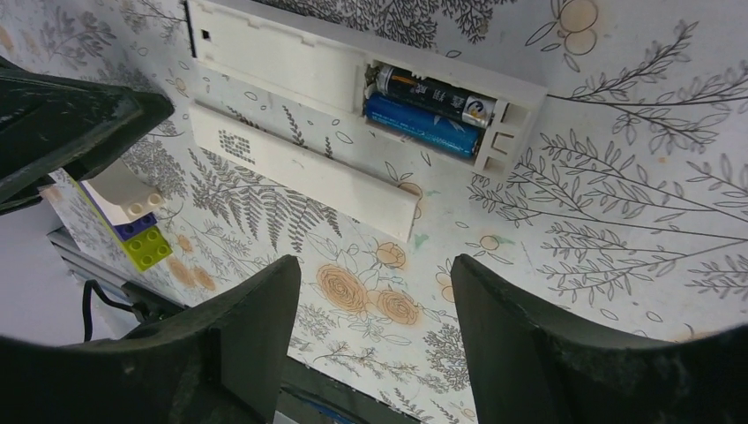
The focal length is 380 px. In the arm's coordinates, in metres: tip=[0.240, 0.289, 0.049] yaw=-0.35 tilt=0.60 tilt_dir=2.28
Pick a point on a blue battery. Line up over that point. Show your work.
Blue battery: at (447, 134)
Spot straight below the gripper: (425, 208)
Error right in the picture ≈ 0.017 m
Error up in the picture ≈ 0.048 m
Picture right, in the arm's axes = (cos(yaw), sin(yaw)) = (cos(-0.35), sin(-0.35)) = (0.939, -0.343)
Picture up, in the arm's axes = (-sin(yaw), cos(yaw)) = (0.343, 0.939)
Move = error right × picture right + error up × picture up = 0.017 × (0.939, -0.343) + 0.048 × (0.343, 0.939) = (0.032, 0.039) m
Target = tip + move = (0.240, 0.289) + (0.032, 0.039) = (0.272, 0.328) m
Distance to move = √(0.032² + 0.039²) = 0.050 m
Lined up before the move (within 0.02 m)? 0.050 ≥ 0.02, so no
